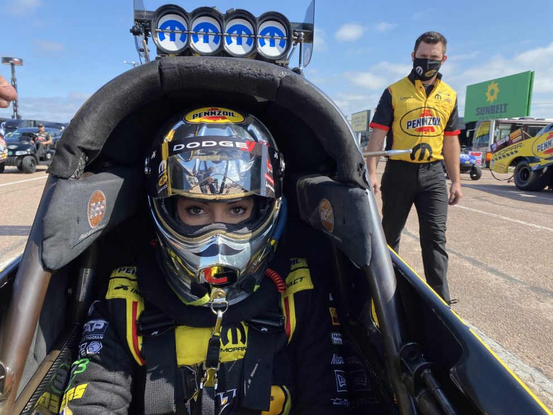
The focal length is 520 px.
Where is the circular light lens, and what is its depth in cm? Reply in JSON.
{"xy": [171, 24], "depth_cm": 133.4}
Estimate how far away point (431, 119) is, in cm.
167.8
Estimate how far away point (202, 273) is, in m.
0.935
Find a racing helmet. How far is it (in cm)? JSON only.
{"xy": [215, 178], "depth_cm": 95.0}
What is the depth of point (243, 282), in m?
0.979
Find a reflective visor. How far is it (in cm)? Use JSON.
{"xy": [214, 168], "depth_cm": 95.1}
